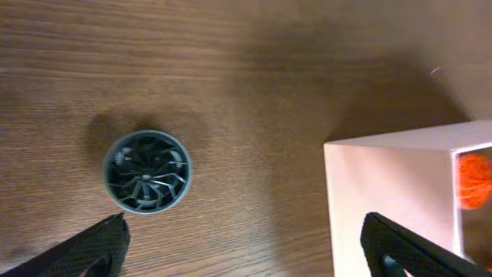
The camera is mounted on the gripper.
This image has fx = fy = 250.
Which would the camera see as farther away: the orange toy near 475,181 or the grey round wheel-like toy near 146,171? Reply in plain English.
Answer:
In terms of distance to the camera, between the orange toy near 475,181 and the grey round wheel-like toy near 146,171 the larger belongs to the orange toy.
Tell me if the grey round wheel-like toy near 146,171 would slide into a 13 cm opening without touching the sides. Yes or no?
Answer:
Yes
